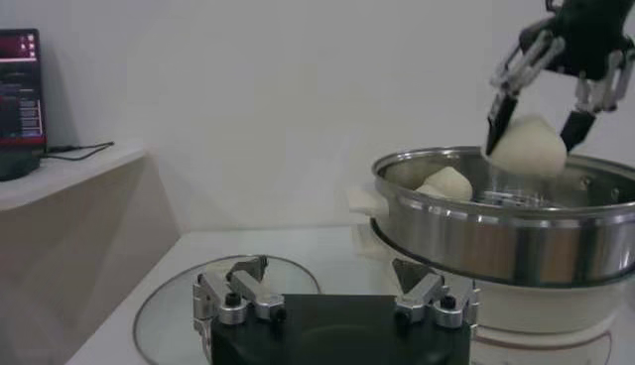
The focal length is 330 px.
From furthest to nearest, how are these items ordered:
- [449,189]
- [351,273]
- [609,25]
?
[351,273]
[449,189]
[609,25]

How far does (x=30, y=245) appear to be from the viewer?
0.826 meters

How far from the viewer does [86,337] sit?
2.991 ft

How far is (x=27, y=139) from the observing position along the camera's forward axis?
2.200ft

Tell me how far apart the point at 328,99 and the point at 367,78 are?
91 mm

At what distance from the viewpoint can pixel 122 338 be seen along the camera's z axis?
45.0 centimetres

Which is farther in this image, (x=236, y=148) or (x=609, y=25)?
(x=236, y=148)

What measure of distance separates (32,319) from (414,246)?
3.599 ft

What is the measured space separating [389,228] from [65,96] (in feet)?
2.496

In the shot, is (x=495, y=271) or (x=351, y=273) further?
(x=351, y=273)

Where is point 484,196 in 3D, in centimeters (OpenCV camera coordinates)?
(25.5, 2.0, 50.0)

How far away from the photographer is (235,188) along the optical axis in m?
0.763

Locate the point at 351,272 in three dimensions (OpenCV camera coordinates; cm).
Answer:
(5.9, 16.1, 59.5)

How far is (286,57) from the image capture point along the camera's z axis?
0.674 meters

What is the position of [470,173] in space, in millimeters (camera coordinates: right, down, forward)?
(234, -17, 502)

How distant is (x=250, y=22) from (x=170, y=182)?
40.1 cm

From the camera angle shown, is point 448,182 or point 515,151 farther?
point 448,182

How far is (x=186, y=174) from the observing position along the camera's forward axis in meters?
0.756

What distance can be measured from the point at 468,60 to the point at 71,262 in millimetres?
1066

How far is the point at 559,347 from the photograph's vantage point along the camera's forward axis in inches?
12.35

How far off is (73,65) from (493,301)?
0.870 m

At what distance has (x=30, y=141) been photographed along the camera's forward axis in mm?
671

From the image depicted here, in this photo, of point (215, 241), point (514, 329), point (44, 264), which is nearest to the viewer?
point (514, 329)
